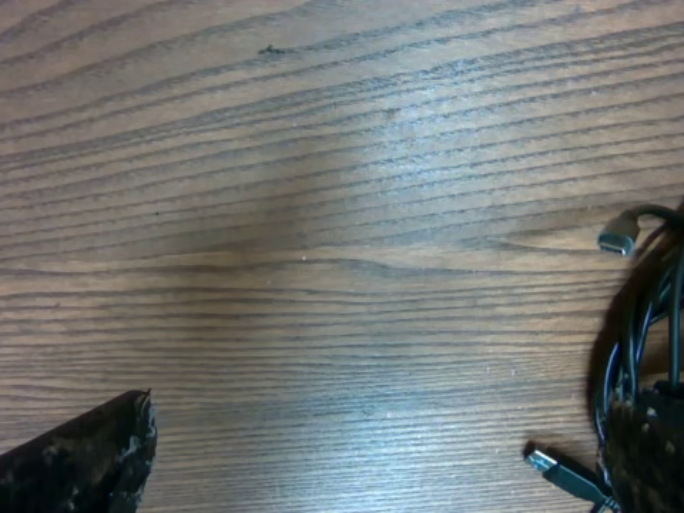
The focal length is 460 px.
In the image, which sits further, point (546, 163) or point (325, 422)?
point (325, 422)

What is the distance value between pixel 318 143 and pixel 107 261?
0.11 m

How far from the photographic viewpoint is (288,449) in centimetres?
22.9

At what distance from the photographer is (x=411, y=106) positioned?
7.95 inches

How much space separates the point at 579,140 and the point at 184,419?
22.7 cm

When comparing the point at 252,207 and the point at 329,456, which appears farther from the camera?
the point at 329,456

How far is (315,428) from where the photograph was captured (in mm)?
228

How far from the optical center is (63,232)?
21.2 cm

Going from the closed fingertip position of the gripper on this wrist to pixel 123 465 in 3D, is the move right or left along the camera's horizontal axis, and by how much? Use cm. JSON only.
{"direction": "left", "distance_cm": 4.8}

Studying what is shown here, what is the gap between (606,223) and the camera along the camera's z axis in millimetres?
210

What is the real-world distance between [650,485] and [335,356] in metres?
0.16

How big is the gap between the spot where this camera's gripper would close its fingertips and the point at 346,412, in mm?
138

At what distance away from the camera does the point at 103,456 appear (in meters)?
0.08

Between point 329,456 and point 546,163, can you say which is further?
point 329,456

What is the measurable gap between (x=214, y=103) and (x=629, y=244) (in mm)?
202

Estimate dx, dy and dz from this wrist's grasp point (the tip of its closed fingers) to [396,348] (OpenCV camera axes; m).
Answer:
(0.018, 0.010, 0.126)

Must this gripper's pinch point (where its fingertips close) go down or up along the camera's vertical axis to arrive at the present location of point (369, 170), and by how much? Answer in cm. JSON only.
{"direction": "up", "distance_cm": 7.2}

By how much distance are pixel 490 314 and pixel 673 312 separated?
0.08m

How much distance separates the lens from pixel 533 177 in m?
0.21

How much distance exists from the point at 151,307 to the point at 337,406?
9.7cm

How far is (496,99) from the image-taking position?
201 millimetres

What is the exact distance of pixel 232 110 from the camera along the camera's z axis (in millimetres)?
203

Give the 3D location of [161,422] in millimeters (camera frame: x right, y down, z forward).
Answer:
(-84, 79, 227)

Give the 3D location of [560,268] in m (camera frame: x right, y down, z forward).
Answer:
(0.105, 0.006, 0.214)

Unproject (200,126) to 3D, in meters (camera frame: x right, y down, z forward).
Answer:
(-0.060, -0.056, 0.204)
